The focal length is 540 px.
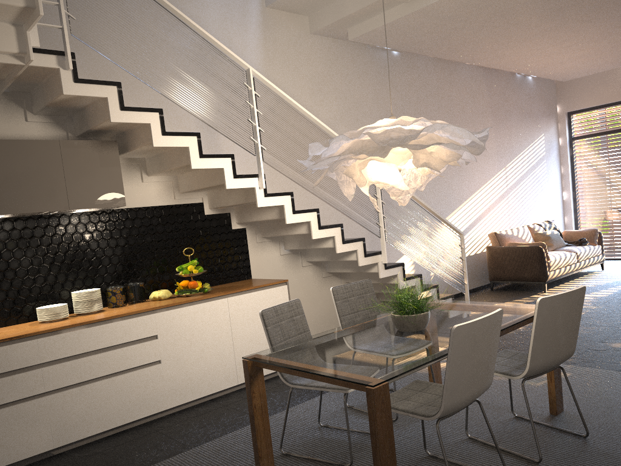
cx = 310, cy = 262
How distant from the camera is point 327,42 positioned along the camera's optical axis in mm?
6373

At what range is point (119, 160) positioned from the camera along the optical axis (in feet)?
14.2

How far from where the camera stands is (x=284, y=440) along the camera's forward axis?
358cm

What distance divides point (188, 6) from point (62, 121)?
1750 mm

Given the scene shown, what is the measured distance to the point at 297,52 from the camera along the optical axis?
6063 millimetres

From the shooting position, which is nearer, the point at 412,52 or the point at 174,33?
the point at 174,33

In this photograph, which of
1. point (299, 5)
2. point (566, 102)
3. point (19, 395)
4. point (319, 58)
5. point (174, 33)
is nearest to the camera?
point (19, 395)

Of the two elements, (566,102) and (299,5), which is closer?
(299,5)

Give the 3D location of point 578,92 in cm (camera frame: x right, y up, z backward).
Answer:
(506, 321, -1013)

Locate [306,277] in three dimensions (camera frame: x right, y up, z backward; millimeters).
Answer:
(-45, -171, -6126)

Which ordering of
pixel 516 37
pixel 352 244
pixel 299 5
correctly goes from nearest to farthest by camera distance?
pixel 352 244 → pixel 299 5 → pixel 516 37

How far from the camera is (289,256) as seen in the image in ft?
19.6

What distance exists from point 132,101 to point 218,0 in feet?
4.88

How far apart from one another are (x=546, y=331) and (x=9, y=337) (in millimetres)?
3357

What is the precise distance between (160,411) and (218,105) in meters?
2.47

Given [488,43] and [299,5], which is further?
[488,43]

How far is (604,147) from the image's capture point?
1009 centimetres

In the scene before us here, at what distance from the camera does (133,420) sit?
163 inches

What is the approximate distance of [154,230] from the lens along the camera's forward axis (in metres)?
4.89

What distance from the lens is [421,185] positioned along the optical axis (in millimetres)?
3334

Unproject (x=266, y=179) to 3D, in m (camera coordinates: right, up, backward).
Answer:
(-0.47, 0.89, -5.76)

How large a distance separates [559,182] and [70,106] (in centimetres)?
928

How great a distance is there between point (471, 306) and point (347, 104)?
366cm
